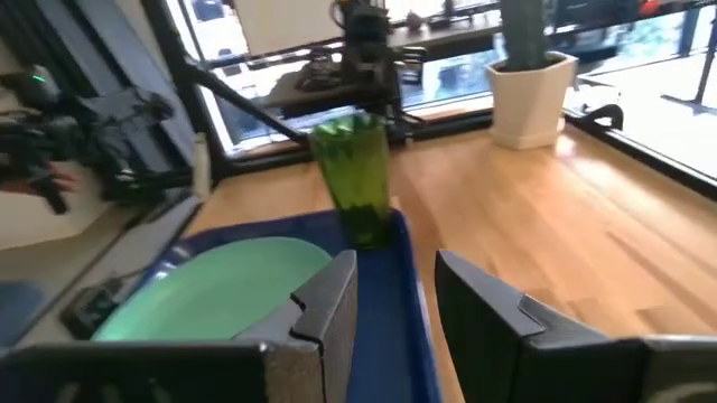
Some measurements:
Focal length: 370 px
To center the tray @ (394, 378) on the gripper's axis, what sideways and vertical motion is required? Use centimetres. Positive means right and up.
1.5, -19.2
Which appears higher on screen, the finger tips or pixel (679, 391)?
the finger tips
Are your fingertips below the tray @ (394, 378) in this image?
no
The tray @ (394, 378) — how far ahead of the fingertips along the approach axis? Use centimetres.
14.1
